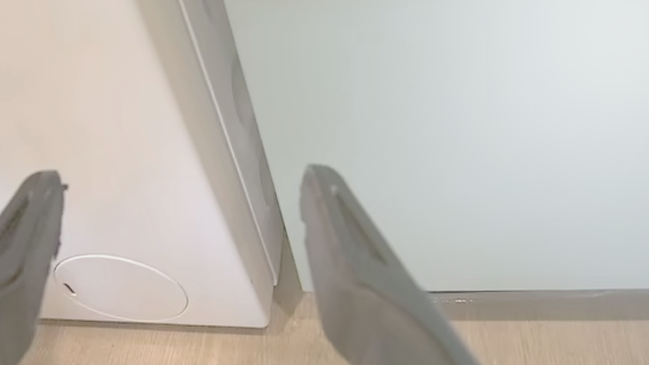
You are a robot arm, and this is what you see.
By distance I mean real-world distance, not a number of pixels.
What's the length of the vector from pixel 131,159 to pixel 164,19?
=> Best guess: 105 mm.
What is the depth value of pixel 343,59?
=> Approximately 274 mm.
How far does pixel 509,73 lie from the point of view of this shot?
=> It's 284 mm away.
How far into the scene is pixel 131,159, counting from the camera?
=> 330 mm from the camera.
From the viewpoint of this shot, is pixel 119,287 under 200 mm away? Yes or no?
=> No
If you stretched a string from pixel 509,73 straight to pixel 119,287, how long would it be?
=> I'd say 331 mm.
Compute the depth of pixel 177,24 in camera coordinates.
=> Somewhere near 263 mm.
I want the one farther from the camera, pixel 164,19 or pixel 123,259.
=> It's pixel 123,259.
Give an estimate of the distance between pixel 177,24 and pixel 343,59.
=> The distance is about 79 mm.
